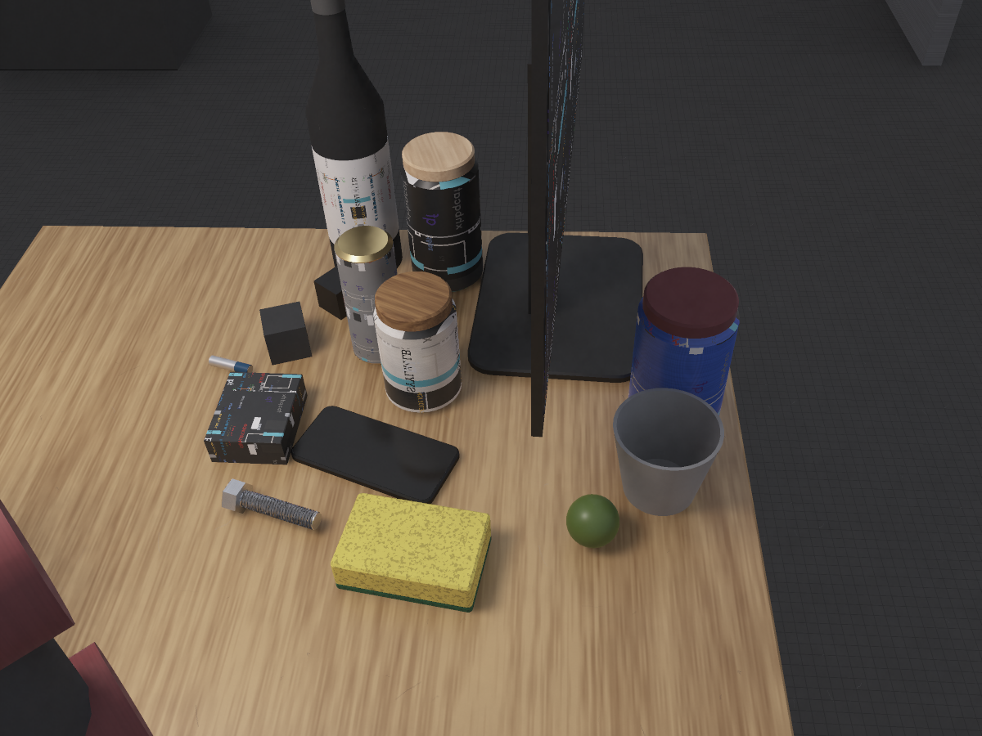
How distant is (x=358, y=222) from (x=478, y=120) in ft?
5.612

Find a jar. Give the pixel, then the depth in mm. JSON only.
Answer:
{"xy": [418, 341], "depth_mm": 788}

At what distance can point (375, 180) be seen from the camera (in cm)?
91.9

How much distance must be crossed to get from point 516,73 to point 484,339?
203.0cm

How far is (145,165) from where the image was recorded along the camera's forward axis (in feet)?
8.044

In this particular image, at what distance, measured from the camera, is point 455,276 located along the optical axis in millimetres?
959

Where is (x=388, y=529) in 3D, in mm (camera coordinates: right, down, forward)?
(-81, 127, 725)

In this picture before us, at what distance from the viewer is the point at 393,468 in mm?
801

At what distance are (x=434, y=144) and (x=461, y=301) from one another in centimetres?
16.5

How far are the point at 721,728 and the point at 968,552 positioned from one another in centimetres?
109.3

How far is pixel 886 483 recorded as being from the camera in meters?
1.634

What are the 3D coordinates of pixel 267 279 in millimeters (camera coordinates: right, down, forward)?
(-244, -97, 1005)

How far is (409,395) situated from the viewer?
0.836 m

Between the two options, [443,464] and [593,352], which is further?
[593,352]

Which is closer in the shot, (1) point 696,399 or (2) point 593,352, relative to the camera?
(1) point 696,399

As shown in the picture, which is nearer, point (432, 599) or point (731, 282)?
point (432, 599)

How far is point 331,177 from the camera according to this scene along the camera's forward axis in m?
0.911

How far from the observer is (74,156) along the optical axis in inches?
98.21
